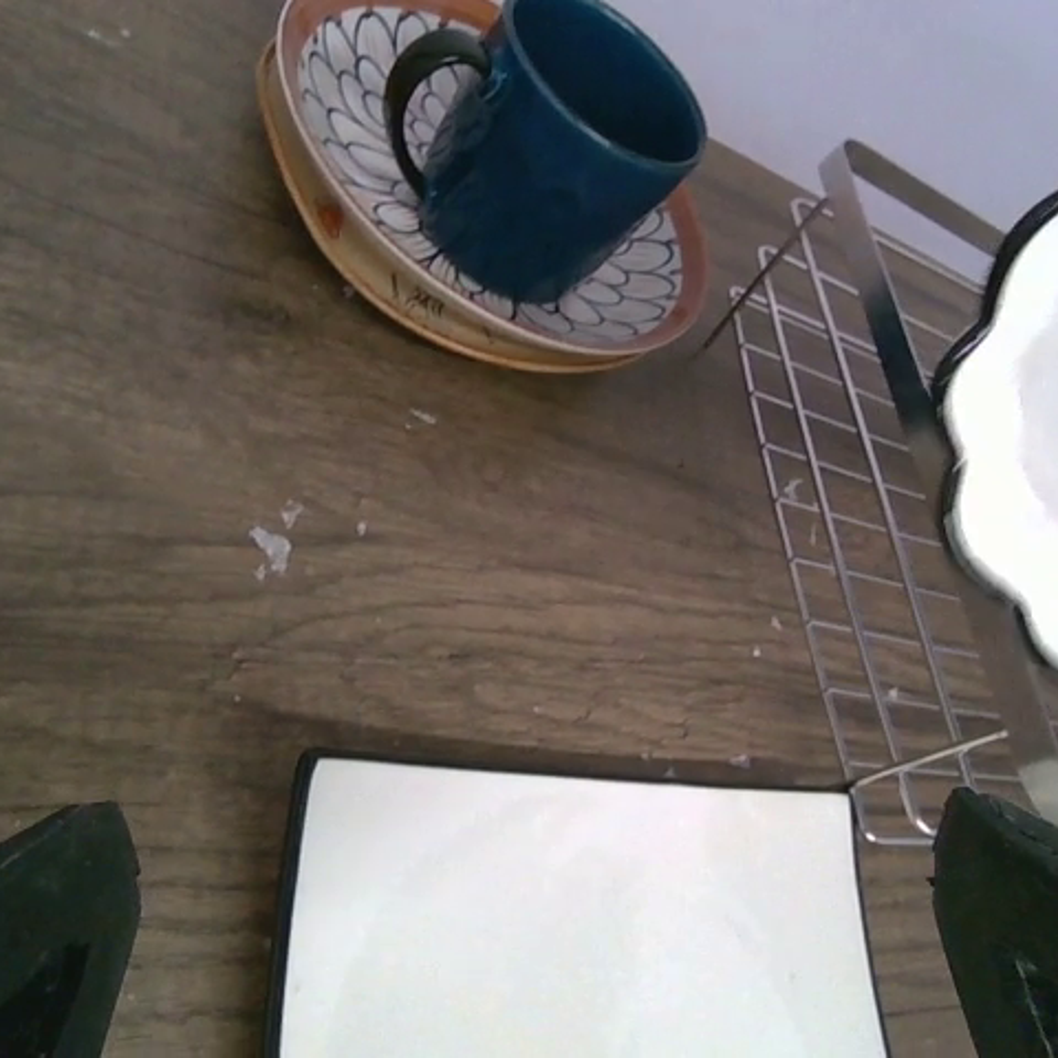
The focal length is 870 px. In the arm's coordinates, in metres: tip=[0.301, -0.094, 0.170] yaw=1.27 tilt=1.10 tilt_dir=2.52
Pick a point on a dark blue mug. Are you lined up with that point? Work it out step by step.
Dark blue mug: at (576, 131)
Where the gripper would land, going straight down: (194, 981)
Gap right in the picture: about 0.048 m
Gap up in the picture: about 0.241 m
Picture right, in the arm's axes = (cos(yaw), sin(yaw)) = (cos(1.27), sin(1.27)) = (0.296, 0.955)
Picture up, in the arm's axes = (-sin(yaw), cos(yaw)) = (-0.955, 0.296)
Move = gap right * picture right + gap up * picture up = 0.048 * (0.296, 0.955) + 0.241 * (-0.955, 0.296) = (-0.216, 0.117) m
Goal = tip + move = (0.301, -0.094) + (-0.216, 0.117) = (0.085, 0.023) m
Distance to move = sqrt((-0.216)^2 + 0.117^2) = 0.246 m
Lined up (within 0.02 m)? 0.246 >= 0.02, so no
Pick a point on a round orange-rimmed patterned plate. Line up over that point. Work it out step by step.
Round orange-rimmed patterned plate: at (336, 45)
Where the gripper would land, going straight down: (194, 981)
Gap right in the picture: about -0.021 m, after correcting for the viewing angle (in raw pixels, the point is right of the landing spot)
Gap up in the picture: about 0.342 m
Picture right, in the arm's axes = (cos(yaw), sin(yaw)) = (cos(1.27), sin(1.27)) = (0.296, 0.955)
Picture up, in the arm's axes = (-sin(yaw), cos(yaw)) = (-0.955, 0.296)
Move = gap right * picture right + gap up * picture up = -0.021 * (0.296, 0.955) + 0.342 * (-0.955, 0.296) = (-0.333, 0.081) m
Goal = tip + move = (0.301, -0.094) + (-0.333, 0.081) = (-0.032, -0.013) m
Distance to move = sqrt((-0.333)^2 + 0.081^2) = 0.343 m
Lined up before moving (within 0.02 m)? 0.343 >= 0.02, so no
